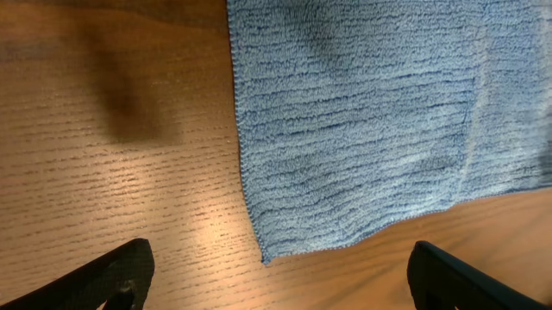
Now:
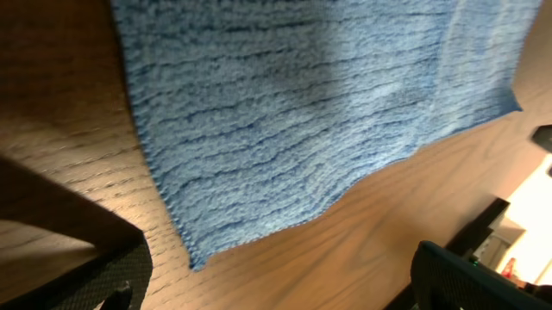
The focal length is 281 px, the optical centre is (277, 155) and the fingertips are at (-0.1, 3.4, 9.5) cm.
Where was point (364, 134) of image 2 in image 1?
[394, 189]
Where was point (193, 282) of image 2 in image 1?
[263, 274]
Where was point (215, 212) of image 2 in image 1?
[279, 231]
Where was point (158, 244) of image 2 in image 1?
[246, 244]
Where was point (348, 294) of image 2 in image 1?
out of view
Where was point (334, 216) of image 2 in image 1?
[375, 249]
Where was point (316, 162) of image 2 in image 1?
[349, 207]
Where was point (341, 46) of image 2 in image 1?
[368, 133]
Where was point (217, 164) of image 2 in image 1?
[281, 203]
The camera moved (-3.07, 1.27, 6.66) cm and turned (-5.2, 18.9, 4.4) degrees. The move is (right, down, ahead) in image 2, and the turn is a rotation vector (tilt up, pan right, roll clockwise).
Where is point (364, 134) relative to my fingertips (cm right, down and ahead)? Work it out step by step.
Match in image 1: (394, 189)
Lens distortion: small
Corrected for the turn = (394, 189) rotated by (5.2, -18.9, -4.4) degrees = (296, 157)
Shift in x = 296 - 364 = -68 px
Pixels from centre = 296 - 277 = 19 px
Depth = (focal length * move right - pixels from centre * move ahead) / shift = (281 * (-3.07) - 19 * 6.66) / (-68) = (-862.67 - 126.54) / (-68) = -989.21 / (-68) = 14.5 cm
Right of the camera = (x - centre x) * depth / focal length = (364 - 277) * 14.5 / 281 = 4.5 cm
Down from the camera = (y - centre y) * depth / focal length = (134 - 155) * 14.5 / 281 = -1.1 cm
Offset = (right, down, depth) - fingertips = (4.5, -1.1, 14.5) - (-0.1, 3.4, 9.5) = (4.6, -4.5, 5.0) cm
Between the fingers? no
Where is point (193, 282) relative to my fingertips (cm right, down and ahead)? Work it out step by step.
Match in image 1: (263, 274)
Lens distortion: small
Corrected for the turn = (263, 274) rotated by (5.2, -18.9, -4.4) degrees = (176, 256)
Shift in y = 256 - 282 = -26 px
Pixels from centre = 256 - 155 = 101 px
Depth = (focal length * move down - pixels from centre * move ahead) / shift = (281 * 1.27 - 101 * 6.66) / (-26) = (356.87 - 672.66) / (-26) = -315.79 / (-26) = 12.1 cm
Right of the camera = (x - centre x) * depth / focal length = (193 - 277) * 12.1 / 281 = -3.6 cm
Down from the camera = (y - centre y) * depth / focal length = (282 - 155) * 12.1 / 281 = 5.5 cm
Offset = (right, down, depth) - fingertips = (-3.6, 5.5, 12.1) - (-0.1, 3.4, 9.5) = (-3.5, 2.1, 2.6) cm
Between the fingers? no
